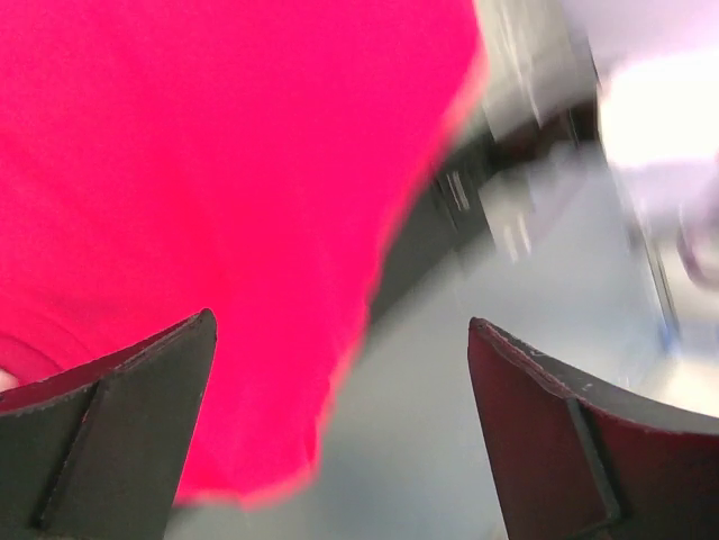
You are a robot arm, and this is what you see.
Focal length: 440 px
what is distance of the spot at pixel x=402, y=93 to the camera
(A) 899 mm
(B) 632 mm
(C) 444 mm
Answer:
C
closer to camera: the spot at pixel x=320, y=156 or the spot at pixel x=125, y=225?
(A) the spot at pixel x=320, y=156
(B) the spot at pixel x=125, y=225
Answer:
B
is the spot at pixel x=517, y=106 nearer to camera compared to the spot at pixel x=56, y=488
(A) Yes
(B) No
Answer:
B
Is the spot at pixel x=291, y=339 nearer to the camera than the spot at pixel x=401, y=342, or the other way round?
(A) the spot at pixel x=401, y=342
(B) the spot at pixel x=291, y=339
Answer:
B
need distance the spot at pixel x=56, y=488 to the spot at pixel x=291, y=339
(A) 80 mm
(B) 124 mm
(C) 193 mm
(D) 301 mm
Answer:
D
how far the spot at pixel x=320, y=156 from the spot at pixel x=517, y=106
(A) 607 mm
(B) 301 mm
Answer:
B
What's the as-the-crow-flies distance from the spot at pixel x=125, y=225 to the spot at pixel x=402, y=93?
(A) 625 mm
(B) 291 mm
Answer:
B
